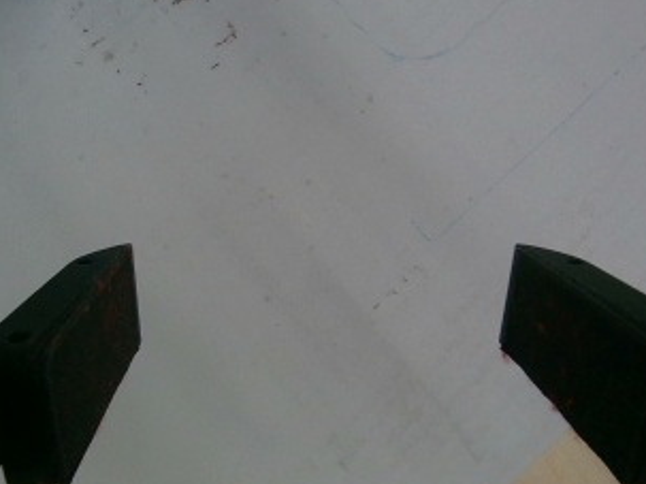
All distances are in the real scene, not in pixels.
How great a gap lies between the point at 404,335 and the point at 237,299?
0.322 feet

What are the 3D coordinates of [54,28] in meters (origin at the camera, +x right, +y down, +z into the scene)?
(-0.157, -0.125, 0.254)

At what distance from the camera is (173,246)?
25.5 cm

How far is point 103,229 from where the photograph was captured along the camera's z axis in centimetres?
24.9

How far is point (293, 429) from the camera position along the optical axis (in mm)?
261

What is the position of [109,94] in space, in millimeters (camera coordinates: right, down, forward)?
(-123, -85, 256)

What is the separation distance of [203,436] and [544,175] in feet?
0.828

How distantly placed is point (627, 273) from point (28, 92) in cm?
36.6

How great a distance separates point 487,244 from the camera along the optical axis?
28.5 cm

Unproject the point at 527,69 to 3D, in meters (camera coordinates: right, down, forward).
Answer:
(0.125, -0.106, 0.298)

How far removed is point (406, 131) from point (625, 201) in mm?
141

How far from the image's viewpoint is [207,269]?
0.844 feet

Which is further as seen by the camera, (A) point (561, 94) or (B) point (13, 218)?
(A) point (561, 94)

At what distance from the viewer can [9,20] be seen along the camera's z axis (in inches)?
9.91

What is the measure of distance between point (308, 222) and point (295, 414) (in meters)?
0.109

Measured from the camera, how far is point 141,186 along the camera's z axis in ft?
0.835

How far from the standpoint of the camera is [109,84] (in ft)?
0.842

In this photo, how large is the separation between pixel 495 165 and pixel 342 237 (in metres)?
0.104

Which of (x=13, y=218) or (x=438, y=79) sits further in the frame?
(x=438, y=79)

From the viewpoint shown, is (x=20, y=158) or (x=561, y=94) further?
(x=561, y=94)

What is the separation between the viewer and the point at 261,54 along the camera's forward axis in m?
0.271
